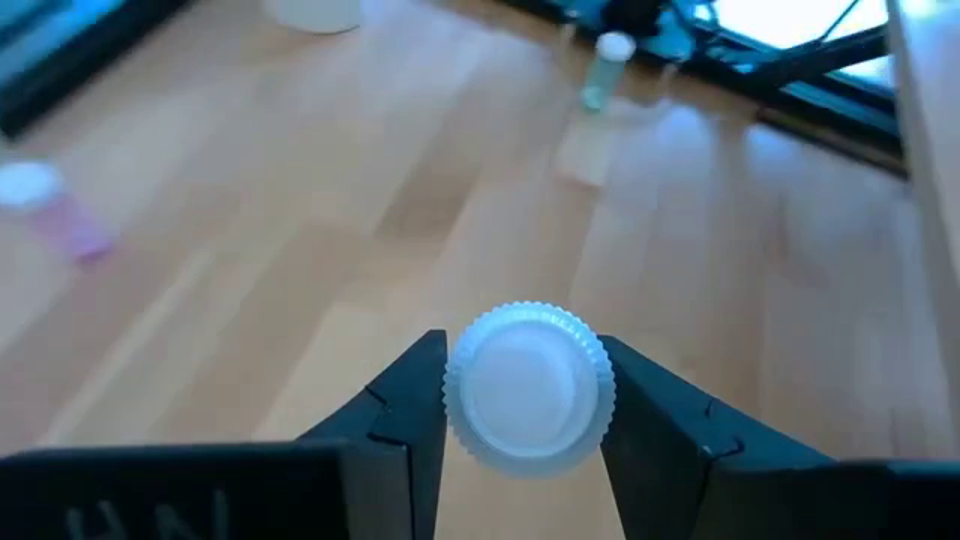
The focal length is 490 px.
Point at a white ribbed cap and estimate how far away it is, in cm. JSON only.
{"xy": [528, 393], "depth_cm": 8.9}
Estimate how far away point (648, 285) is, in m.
0.349
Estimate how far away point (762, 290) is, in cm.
36.4
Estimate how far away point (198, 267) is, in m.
0.301
